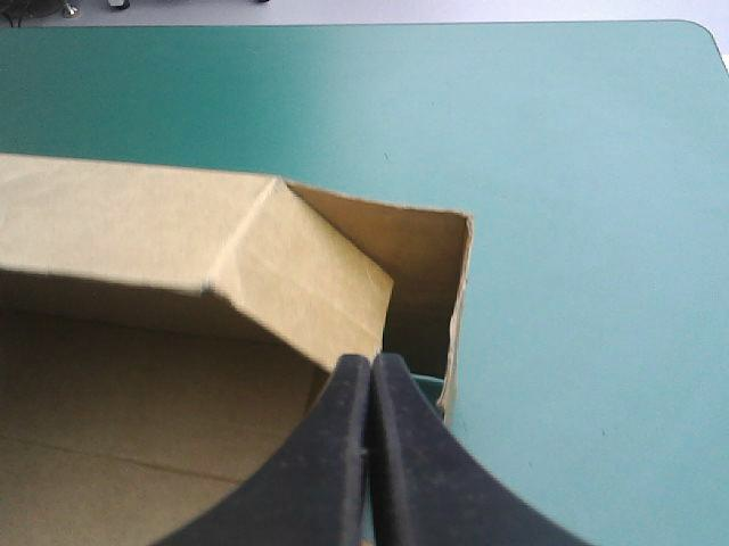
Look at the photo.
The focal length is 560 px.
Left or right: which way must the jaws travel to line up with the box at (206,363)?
Left
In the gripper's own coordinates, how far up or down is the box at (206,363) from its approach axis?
15.2 cm down
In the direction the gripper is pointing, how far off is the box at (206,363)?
25.1 cm
